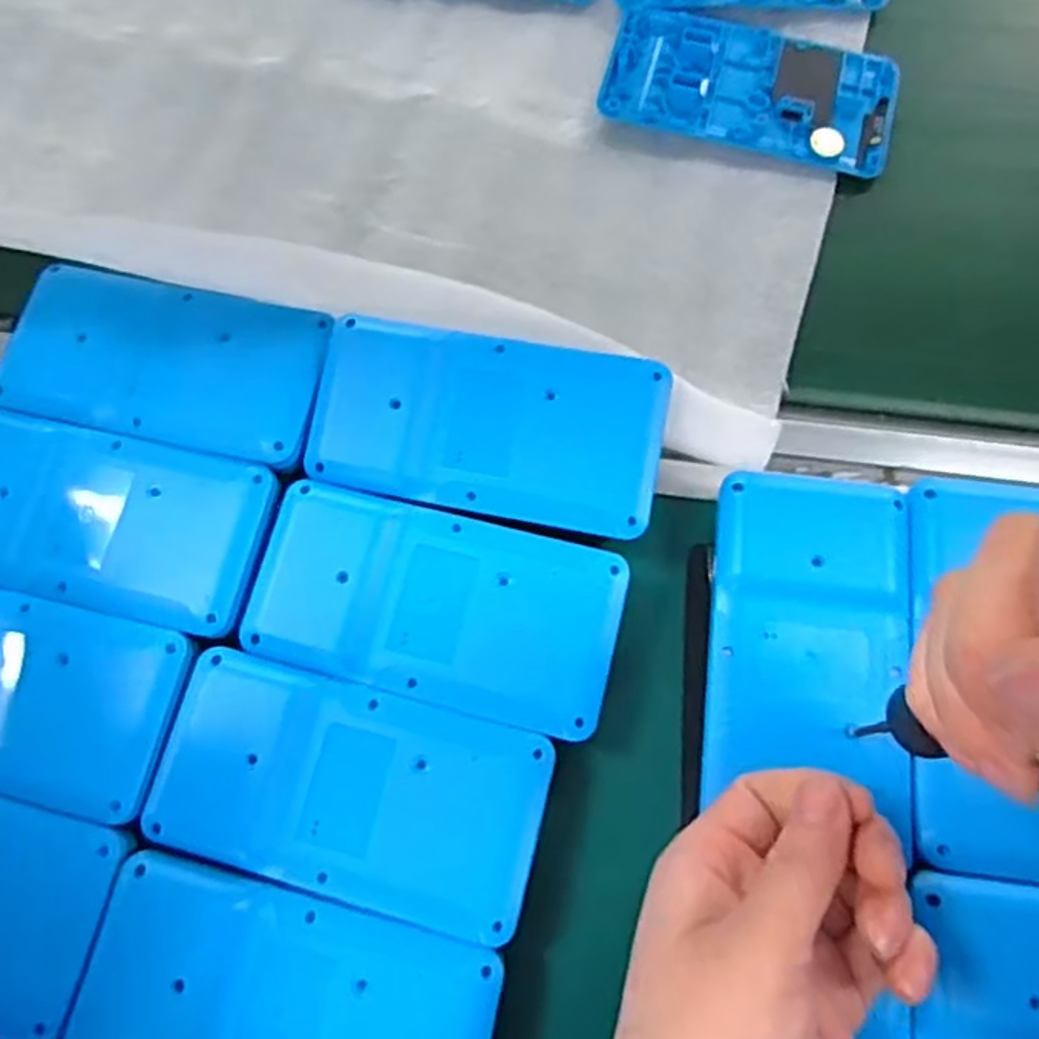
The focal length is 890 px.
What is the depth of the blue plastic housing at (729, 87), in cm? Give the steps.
Opposite edges: (610, 56), (893, 125)
Physical size ≈ 14.1 cm
Size in the image = √((893 − 610)² + (125 − 56)²) = 291 px
Depth = focal length × physical size ÷ size in the image = 890 × 14.1 ÷ 291 = 43.1 cm
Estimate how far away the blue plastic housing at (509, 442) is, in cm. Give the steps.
Opposite edges: (315, 401), (659, 458)
Physical size ≈ 13.9 cm
Size in the image = √((659 − 315)² + (458 − 401)²) = 349 px
Depth = focal length × physical size ÷ size in the image = 890 × 13.9 ÷ 349 = 35.4 cm
